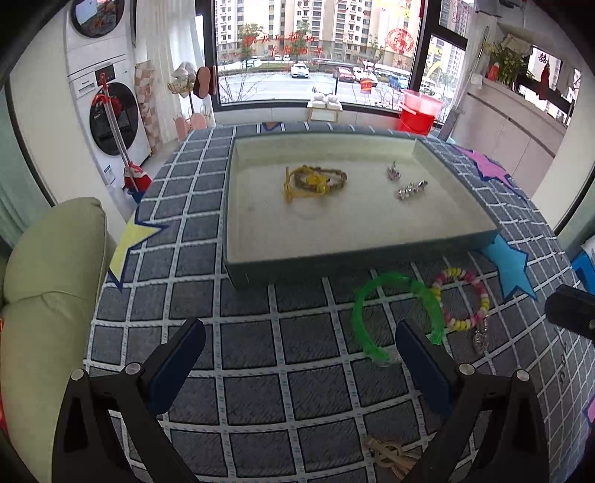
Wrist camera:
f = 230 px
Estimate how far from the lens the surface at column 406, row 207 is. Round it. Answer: 24 centimetres
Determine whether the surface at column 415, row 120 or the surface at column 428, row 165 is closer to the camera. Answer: the surface at column 428, row 165
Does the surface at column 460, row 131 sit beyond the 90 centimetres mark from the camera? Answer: yes
